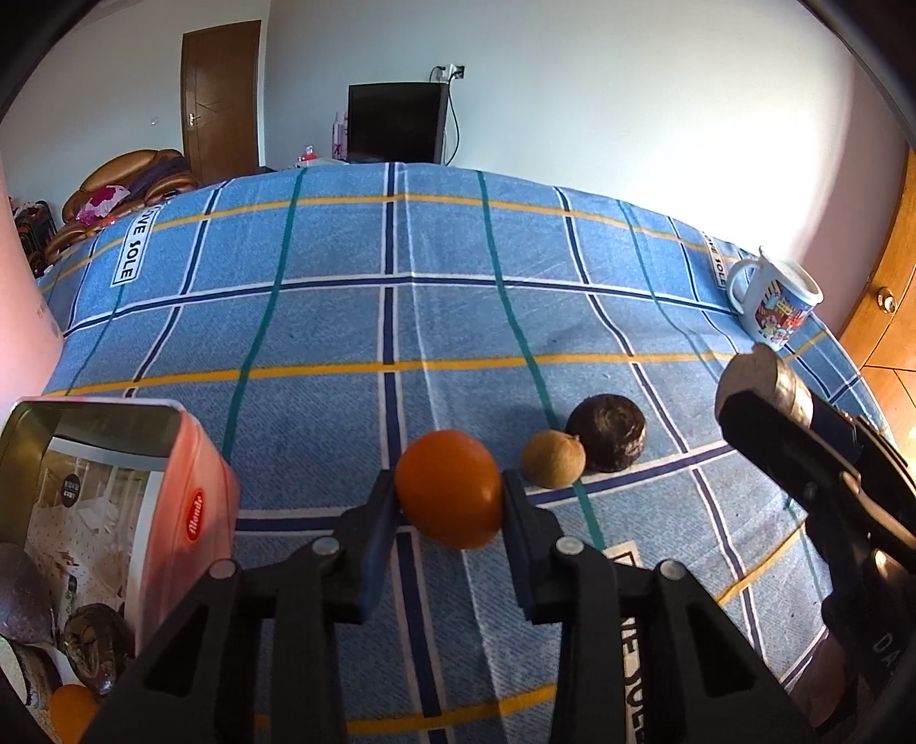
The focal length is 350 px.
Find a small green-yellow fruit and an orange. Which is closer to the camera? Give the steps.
Small green-yellow fruit: at (555, 455), depth ≈ 13.0 cm
Orange: at (446, 476), depth ≈ 10.0 cm
Depths: 10.0 < 13.0
Closer: orange
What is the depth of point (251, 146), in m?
2.83
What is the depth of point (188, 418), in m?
0.09
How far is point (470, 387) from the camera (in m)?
0.18
